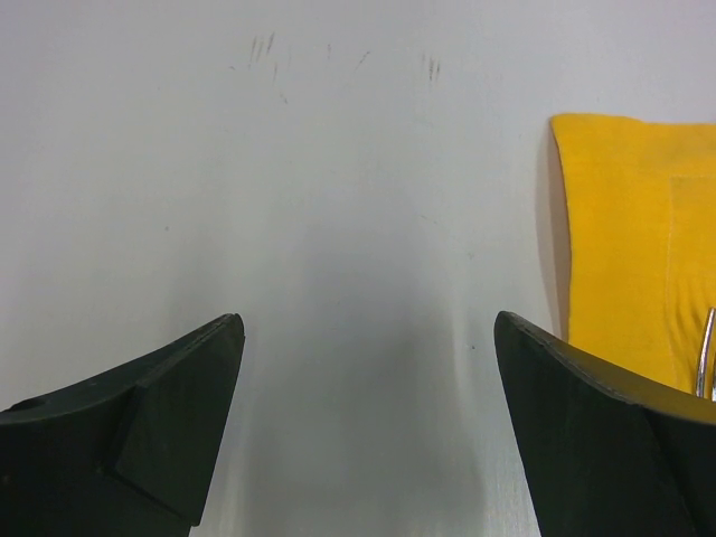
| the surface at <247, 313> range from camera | 18.1 centimeters |
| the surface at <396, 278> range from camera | 18.6 centimeters |
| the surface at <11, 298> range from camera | 18.3 centimeters |
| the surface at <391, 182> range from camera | 20.3 centimeters |
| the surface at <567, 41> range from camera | 23.6 centimeters |
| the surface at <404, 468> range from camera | 16.0 centimeters |
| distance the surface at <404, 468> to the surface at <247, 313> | 8.6 centimeters |
